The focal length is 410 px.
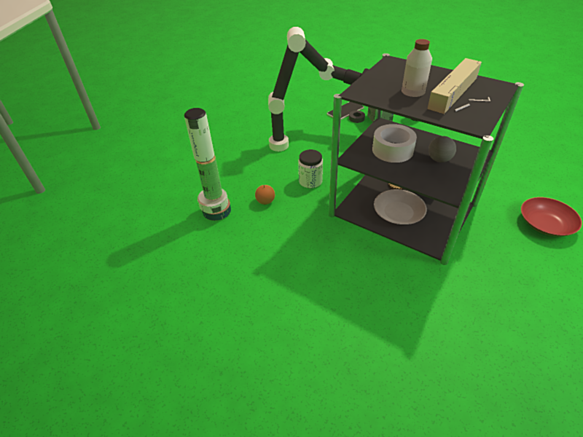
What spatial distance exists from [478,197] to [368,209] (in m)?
0.317

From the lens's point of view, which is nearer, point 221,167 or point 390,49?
point 221,167

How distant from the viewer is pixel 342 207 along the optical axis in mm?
1226

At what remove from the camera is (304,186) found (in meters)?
1.296

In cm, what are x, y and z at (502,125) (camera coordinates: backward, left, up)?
(-102.7, -52.9, 23.3)

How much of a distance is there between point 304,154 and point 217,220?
13.09 inches

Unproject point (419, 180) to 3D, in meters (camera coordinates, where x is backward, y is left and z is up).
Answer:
(-1.012, -0.316, 0.094)

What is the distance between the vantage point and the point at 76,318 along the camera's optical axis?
0.985 meters

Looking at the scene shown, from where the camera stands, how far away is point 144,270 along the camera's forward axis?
42.70 inches

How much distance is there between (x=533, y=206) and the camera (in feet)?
3.898

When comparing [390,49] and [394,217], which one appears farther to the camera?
[390,49]

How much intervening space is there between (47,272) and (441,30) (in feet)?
7.124

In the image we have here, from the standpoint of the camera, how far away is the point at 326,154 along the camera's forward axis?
1432 millimetres

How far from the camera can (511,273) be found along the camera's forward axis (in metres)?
1.039

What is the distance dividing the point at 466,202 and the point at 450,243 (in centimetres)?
13.7

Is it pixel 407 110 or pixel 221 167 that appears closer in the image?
pixel 407 110

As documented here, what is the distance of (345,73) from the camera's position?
4.476ft
